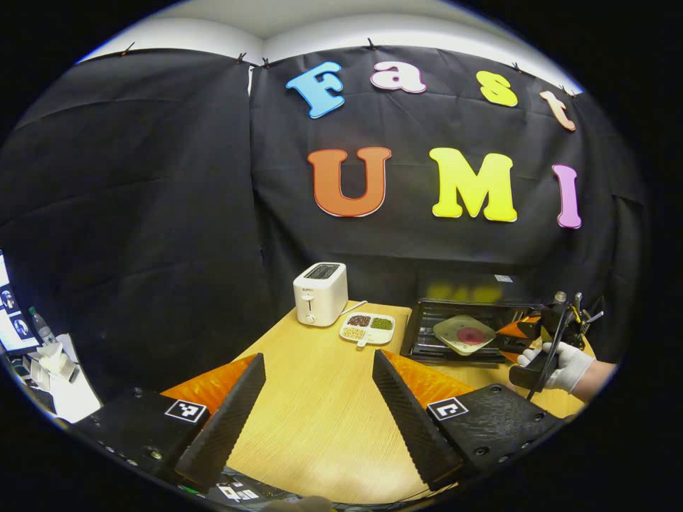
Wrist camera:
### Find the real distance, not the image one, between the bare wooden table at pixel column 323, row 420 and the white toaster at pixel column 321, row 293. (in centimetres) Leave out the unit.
37.0

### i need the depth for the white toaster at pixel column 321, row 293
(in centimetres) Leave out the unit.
60.1

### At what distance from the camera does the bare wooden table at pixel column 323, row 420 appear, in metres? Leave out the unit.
0.311

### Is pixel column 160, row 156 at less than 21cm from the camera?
No

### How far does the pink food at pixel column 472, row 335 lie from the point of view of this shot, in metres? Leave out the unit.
0.474

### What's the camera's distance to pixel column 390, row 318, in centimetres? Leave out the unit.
66.2

